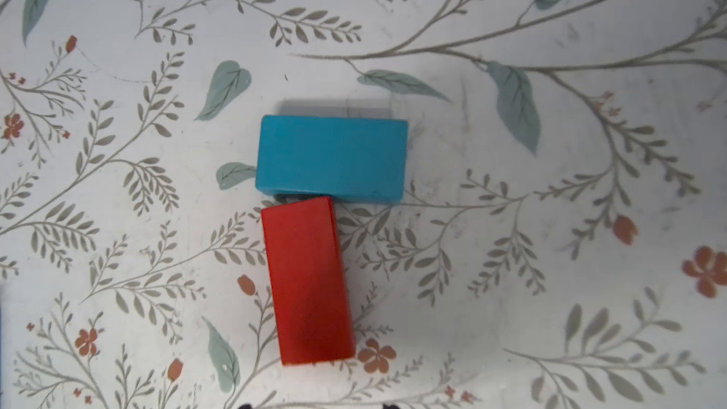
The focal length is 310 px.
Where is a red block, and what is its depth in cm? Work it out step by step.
Location: (311, 305)
Edges: (271, 286), (344, 276)
Span in pixels = sqrt((344 - 271)^2 + (286 - 276)^2) = 74 px
Real span ≈ 2.9 cm
Distance = focal length * real span / span in pixels = 310 * 2.9 / 74 = 12.1 cm
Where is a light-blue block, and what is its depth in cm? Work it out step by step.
Location: (330, 156)
Edges: (258, 154), (405, 162)
Span in pixels = sqrt((405 - 258)^2 + (162 - 154)^2) = 147 px
Real span ≈ 5.9 cm
Distance = focal length * real span / span in pixels = 310 * 5.9 / 147 = 12.4 cm
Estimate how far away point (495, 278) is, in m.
0.127
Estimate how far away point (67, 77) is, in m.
0.160
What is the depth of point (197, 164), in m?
0.148
